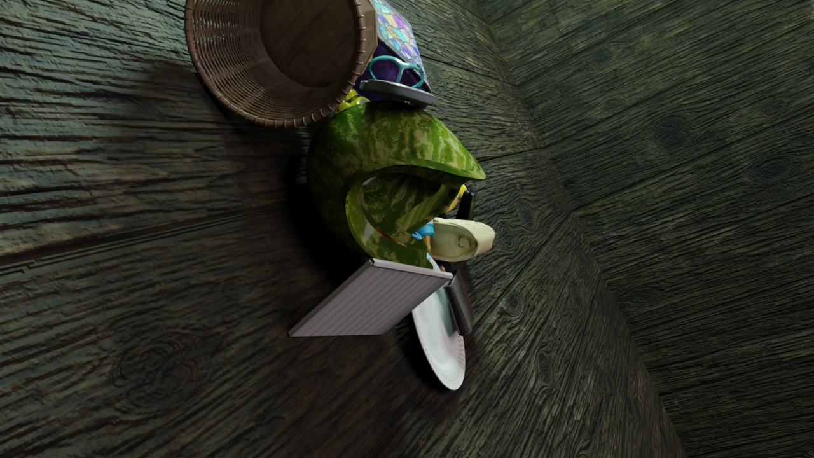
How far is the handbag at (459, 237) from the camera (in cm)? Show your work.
Edge pixels: (431, 238), (494, 238)
True size ≈ 12.5 cm
Apparent size = 494 - 431 = 63 px
Focal length ≈ 580 px
Depth = focal length · true size / apparent size = 580 · 12.5 / 63 = 115.1 cm
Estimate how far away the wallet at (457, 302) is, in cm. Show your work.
Edge pixels: (453, 272), (471, 331)
True size ≈ 11.6 cm
Apparent size = √((471 - 453)² + (331 - 272)²) = 62 px
Depth = focal length · true size / apparent size = 580 · 11.6 / 62 = 108.5 cm
